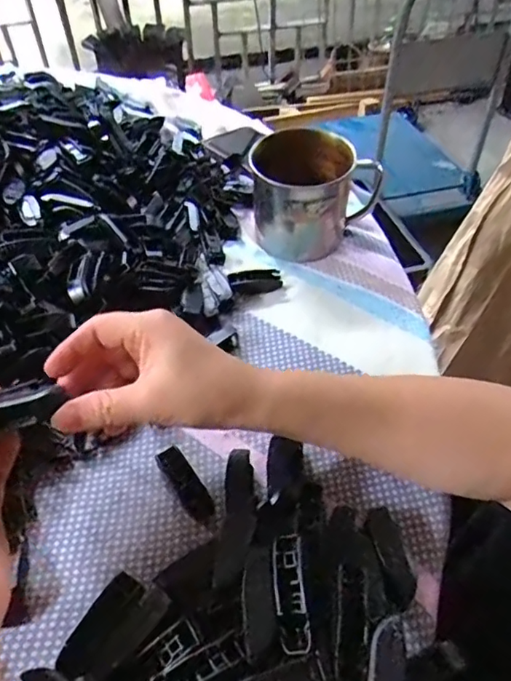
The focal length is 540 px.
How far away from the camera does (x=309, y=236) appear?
1.639 feet

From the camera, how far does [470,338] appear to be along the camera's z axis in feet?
3.604

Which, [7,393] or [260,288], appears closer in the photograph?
[7,393]

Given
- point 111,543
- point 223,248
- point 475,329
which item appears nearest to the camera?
point 111,543

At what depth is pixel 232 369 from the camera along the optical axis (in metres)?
0.305

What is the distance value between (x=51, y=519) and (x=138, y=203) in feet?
1.059

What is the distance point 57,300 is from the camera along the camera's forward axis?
1.332 feet

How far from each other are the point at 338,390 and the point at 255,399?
5.1cm

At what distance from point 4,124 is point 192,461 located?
1.281ft

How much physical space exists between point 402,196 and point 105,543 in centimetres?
174.0

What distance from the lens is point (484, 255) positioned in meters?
1.014

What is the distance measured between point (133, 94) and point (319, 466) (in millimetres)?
606

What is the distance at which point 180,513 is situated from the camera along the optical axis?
347 millimetres

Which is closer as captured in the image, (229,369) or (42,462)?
(229,369)

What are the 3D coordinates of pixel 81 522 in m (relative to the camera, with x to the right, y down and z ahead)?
(-0.111, 0.117, 0.346)

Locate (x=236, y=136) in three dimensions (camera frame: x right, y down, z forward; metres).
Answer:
(-0.023, -0.252, 0.670)

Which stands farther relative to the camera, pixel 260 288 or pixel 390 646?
pixel 260 288

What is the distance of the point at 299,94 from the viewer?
2.626 meters

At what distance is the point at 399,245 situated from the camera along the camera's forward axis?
4.418 feet

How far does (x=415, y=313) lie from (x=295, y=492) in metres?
0.214

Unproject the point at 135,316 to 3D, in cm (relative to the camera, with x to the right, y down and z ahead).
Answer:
(-6.9, -1.4, 31.0)

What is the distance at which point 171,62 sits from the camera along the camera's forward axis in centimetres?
221.3

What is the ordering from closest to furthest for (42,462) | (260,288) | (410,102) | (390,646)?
(390,646), (42,462), (260,288), (410,102)
